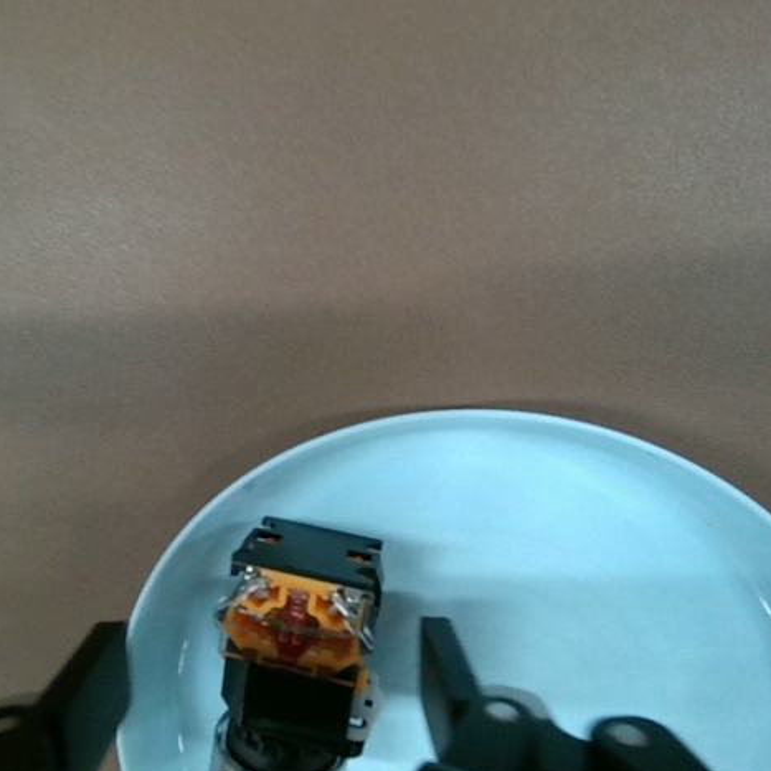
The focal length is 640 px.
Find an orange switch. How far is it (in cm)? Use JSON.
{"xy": [297, 643], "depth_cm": 14.2}
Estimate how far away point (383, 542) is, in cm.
16.3
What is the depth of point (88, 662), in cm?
13.3
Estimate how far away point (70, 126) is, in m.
0.159
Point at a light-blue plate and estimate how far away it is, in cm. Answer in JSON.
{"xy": [606, 545], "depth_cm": 15.3}
